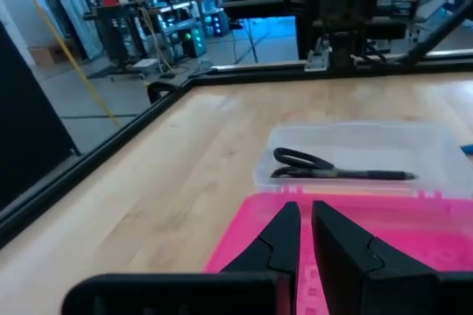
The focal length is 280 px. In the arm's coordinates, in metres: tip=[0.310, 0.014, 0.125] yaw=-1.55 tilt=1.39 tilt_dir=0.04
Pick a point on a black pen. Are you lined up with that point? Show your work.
Black pen: at (362, 175)
Spot straight below the gripper: below the image
Error right in the image ≈ 0.075 m
Error up in the image ≈ 0.178 m
Image right, in the arm's axes = (cos(yaw), sin(yaw)) = (cos(-1.55), sin(-1.55)) = (0.021, -1.000)
Image up, in the arm's axes = (-sin(yaw), cos(yaw)) = (1.000, 0.021)
Move = error right × image right + error up × image up = 0.075 × (0.021, -1.000) + 0.178 × (1.000, 0.021) = (0.180, -0.071) m
Target = tip + move = (0.310, 0.014) + (0.180, -0.071) = (0.490, -0.057) m
Length of the move = √(0.180² + (-0.071)²) = 0.193 m
Lined up (within 0.02 m)? 0.193 ≥ 0.02, so no
